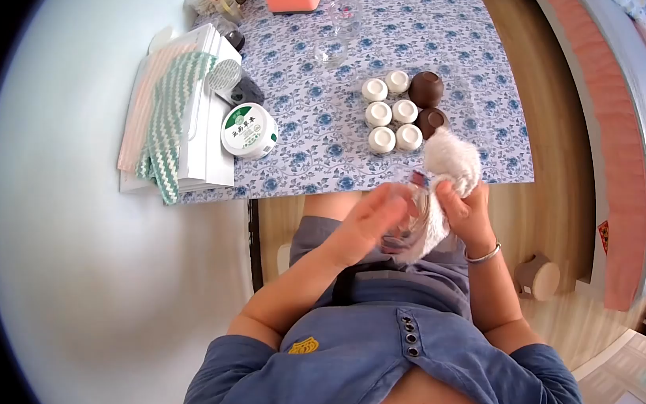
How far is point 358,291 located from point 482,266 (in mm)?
184

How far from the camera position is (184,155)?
0.313 meters

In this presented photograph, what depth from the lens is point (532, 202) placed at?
0.939 metres

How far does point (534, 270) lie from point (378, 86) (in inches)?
47.29

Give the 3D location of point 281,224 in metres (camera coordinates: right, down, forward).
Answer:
(-0.181, 0.097, 1.047)

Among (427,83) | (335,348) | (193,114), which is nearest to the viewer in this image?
(335,348)

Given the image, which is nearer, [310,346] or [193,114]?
[310,346]

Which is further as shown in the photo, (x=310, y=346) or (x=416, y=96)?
(x=416, y=96)

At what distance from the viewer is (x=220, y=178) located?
409 millimetres

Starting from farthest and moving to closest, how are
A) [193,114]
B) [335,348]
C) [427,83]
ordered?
[427,83]
[193,114]
[335,348]

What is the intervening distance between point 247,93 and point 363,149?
9.48 inches

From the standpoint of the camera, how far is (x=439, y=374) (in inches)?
5.59

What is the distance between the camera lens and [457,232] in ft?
0.794

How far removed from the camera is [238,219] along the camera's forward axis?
0.914m

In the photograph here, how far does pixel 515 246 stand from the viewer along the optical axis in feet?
3.104

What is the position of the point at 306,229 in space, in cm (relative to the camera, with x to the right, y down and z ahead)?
(-3.2, 5.1, 46.1)

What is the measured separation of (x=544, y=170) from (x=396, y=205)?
1413 millimetres

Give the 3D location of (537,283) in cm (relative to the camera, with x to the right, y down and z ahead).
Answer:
(97.8, 38.6, 74.4)

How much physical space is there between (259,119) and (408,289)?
1.194ft

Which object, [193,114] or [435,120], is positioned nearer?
[193,114]

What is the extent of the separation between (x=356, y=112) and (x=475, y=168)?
25.6cm

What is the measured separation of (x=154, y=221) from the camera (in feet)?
1.630

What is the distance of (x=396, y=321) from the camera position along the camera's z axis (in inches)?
8.83
